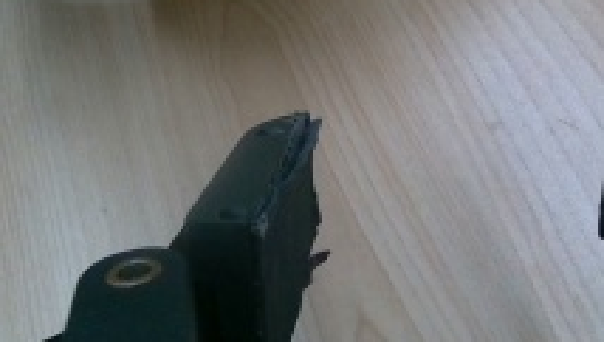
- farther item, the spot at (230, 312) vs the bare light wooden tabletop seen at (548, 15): the bare light wooden tabletop seen at (548, 15)
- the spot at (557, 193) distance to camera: 17 centimetres
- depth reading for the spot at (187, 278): 7 centimetres
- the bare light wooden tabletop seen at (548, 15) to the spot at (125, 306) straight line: 17 centimetres
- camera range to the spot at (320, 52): 21 centimetres
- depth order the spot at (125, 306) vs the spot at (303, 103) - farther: the spot at (303, 103)
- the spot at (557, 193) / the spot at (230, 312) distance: 12 centimetres
